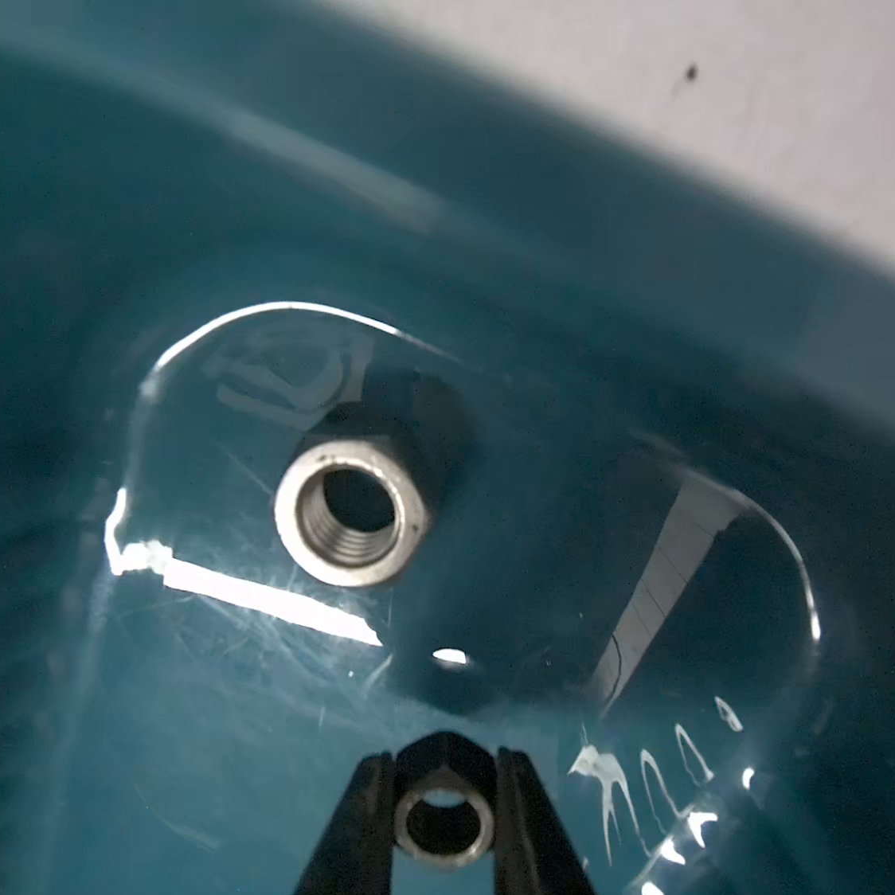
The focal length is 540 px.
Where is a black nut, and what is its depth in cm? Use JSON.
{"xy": [445, 830], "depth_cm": 8.8}
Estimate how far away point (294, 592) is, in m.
0.104
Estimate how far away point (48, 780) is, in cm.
12.5
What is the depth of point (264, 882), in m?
0.132
